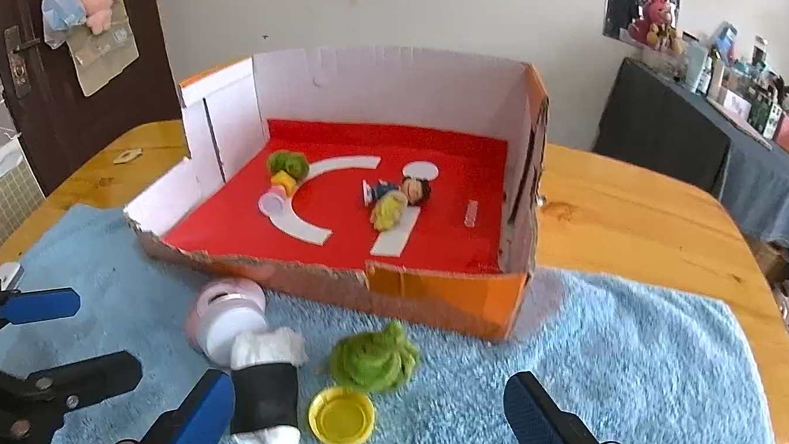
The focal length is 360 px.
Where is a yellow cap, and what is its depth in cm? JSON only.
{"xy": [341, 417], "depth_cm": 16.3}
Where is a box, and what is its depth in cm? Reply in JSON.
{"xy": [445, 294], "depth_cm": 16.3}
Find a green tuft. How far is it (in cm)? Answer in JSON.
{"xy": [375, 355], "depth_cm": 15.2}
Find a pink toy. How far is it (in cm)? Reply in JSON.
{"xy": [223, 314], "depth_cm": 17.1}
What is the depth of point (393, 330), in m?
0.15
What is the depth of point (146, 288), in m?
0.24
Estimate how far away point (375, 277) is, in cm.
16.2
